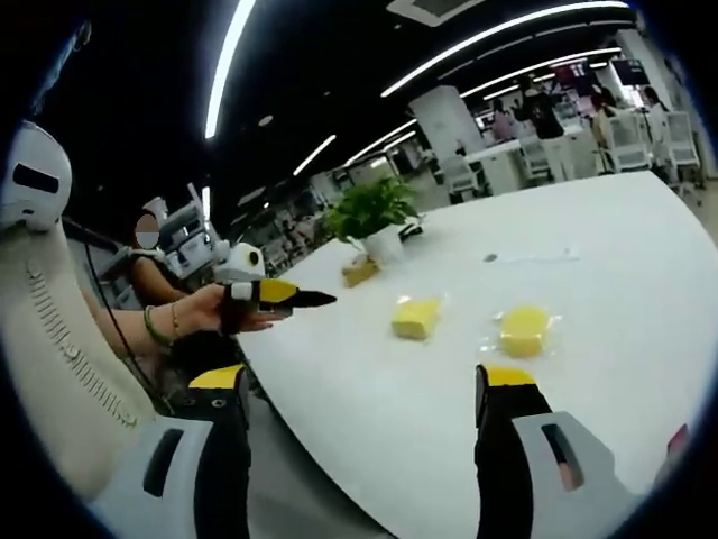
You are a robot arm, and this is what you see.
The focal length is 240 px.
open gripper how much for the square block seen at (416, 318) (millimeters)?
Looks like 95 millimeters.
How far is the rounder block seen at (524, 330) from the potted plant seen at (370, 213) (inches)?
~25.5 inches
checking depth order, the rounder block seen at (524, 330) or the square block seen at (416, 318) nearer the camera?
The rounder block is nearer.
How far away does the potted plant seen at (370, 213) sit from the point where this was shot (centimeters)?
Around 82.4 centimeters.
